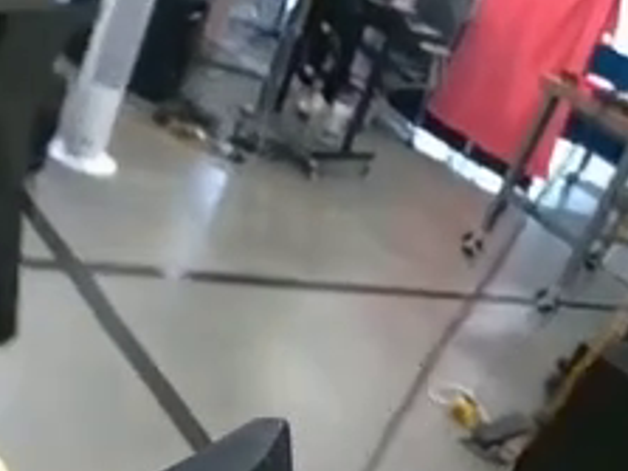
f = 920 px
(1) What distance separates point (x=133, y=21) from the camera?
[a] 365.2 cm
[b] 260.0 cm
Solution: [a]
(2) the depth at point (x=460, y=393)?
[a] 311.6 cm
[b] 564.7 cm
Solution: [a]
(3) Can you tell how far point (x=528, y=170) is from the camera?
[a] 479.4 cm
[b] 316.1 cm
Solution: [a]
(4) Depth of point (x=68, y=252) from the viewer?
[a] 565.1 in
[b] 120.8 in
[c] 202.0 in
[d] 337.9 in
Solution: [b]
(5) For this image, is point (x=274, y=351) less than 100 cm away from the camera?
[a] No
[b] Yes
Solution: [a]
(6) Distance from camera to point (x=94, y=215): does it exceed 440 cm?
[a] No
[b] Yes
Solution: [a]
